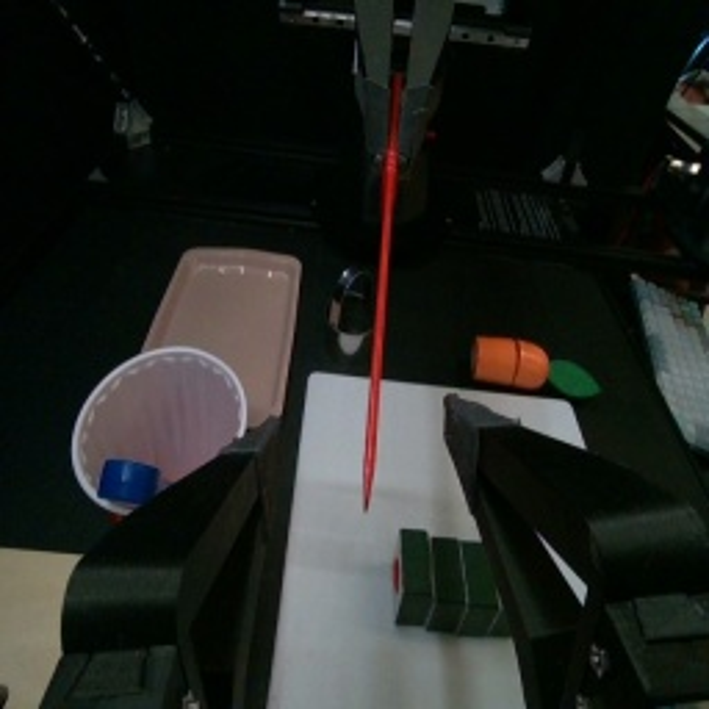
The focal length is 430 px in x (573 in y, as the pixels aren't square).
How far into the scene is the dark green sushi roll at (x=452, y=577), counting from the camera, in metres? Reply in plain English. I'd say 0.315 m.
Camera-to-point (x=81, y=505) range, in metres? Reply in plain English. About 0.369 m.
which one closer to camera, the orange toy at (x=508, y=361) or point (x=605, y=198)? Reply in plain English. Pretty sure it's the orange toy at (x=508, y=361).
farther from camera: point (x=533, y=306) or the white cutting board at (x=333, y=444)? Reply in plain English. point (x=533, y=306)
Work out how far point (x=9, y=383) is from the camera's viewpoint. (in metres) Reply in plain English. It's roughly 0.440 m from the lens.
I'd like the distance from the camera to point (x=414, y=317). (in metres) Reply in plain English. About 0.565 m from the camera.
Say how far the orange toy at (x=508, y=361) is from the dark green sushi roll at (x=452, y=577). (in metres) Reply in plain English. My estimate is 0.233 m.
